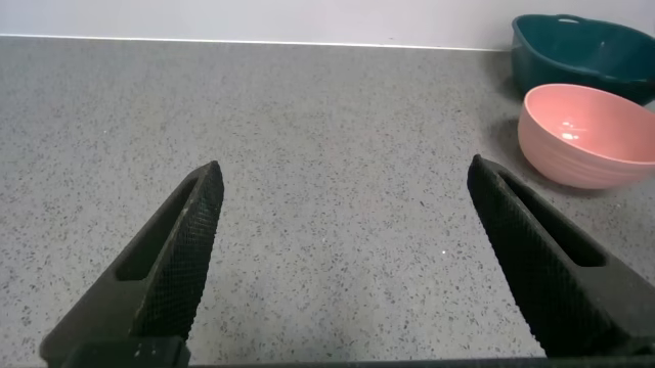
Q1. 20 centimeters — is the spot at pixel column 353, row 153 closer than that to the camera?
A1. nope

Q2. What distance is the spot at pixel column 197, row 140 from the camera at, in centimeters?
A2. About 40.8 centimeters from the camera.

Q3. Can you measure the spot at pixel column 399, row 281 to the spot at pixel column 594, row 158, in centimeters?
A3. About 22.0 centimeters.

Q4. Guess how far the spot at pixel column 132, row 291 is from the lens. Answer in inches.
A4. Around 2.8 inches.

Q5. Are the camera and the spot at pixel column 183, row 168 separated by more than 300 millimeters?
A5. yep

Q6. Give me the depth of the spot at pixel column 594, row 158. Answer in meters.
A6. Roughly 0.309 meters from the viewpoint.

